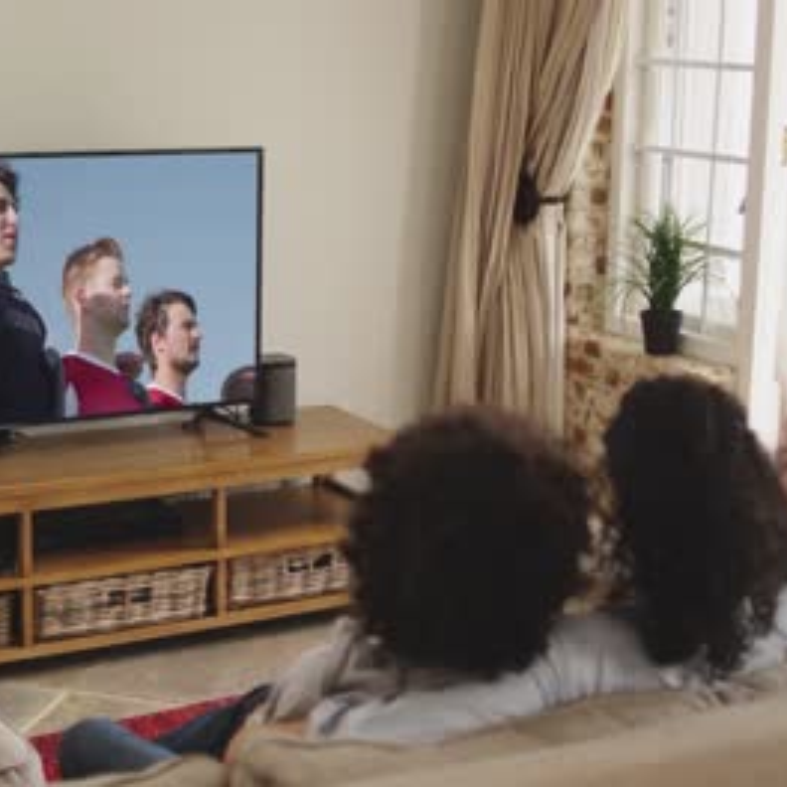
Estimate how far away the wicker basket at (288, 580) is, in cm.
480.5
